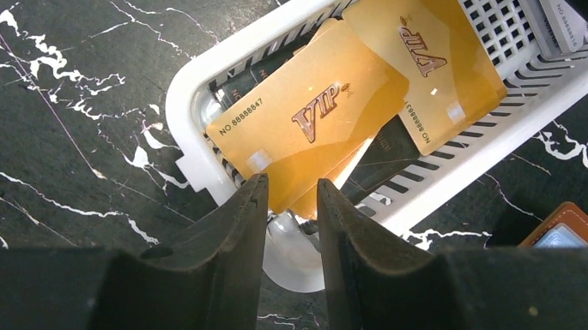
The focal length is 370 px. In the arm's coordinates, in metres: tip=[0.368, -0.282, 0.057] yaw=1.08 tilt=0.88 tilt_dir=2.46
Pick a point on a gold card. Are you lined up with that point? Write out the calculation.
Gold card: pixel (300, 123)
Spot straight below the gripper: (279, 179)
Error right in the picture ≈ 0.011 m
Error up in the picture ≈ 0.026 m
Picture right, in the arm's axes = (cos(yaw), sin(yaw)) = (cos(1.08), sin(1.08)) = (0.471, 0.882)
Picture up, in the arm's axes = (-sin(yaw), cos(yaw)) = (-0.882, 0.471)
Move = error right · picture right + error up · picture up = 0.011 · (0.471, 0.882) + 0.026 · (-0.882, 0.471) = (-0.018, 0.022) m
Goal = tip + move = (0.368, -0.282) + (-0.018, 0.022) = (0.350, -0.260) m
Distance to move = √((-0.018)² + 0.022²) = 0.028 m
Lined up (within 0.02 m)? 0.028 ≥ 0.02, so no
